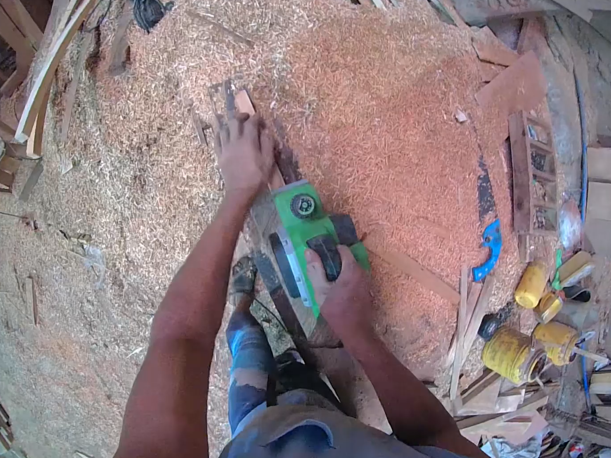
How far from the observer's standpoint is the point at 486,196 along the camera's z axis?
625 mm

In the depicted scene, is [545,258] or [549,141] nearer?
[549,141]

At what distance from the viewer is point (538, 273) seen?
63.0 cm

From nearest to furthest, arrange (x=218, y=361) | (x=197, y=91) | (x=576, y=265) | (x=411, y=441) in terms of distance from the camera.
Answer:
1. (x=411, y=441)
2. (x=197, y=91)
3. (x=576, y=265)
4. (x=218, y=361)

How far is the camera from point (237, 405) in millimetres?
555

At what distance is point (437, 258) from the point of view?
2.072 ft

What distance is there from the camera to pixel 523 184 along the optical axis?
570 mm

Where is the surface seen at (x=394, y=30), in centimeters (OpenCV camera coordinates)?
(22.5, -52.4, 54.9)

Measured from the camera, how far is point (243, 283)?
4.056 ft

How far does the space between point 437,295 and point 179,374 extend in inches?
25.38

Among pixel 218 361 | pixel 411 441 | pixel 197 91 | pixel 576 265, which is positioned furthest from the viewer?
pixel 218 361

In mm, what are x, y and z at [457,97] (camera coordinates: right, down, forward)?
(391, -348, 571)

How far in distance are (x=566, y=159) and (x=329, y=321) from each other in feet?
3.65

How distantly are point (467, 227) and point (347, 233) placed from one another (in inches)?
15.88

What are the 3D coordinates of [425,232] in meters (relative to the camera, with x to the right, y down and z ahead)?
(0.286, 0.010, 0.611)

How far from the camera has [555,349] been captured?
2.045 ft

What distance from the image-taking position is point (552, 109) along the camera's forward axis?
62.4cm

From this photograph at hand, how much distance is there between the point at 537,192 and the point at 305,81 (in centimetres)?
74.4

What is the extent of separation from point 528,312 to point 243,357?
41.13 inches

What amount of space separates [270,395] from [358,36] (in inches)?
36.12

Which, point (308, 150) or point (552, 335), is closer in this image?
point (308, 150)

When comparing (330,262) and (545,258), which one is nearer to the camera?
(330,262)

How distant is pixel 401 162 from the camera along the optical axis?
0.61m
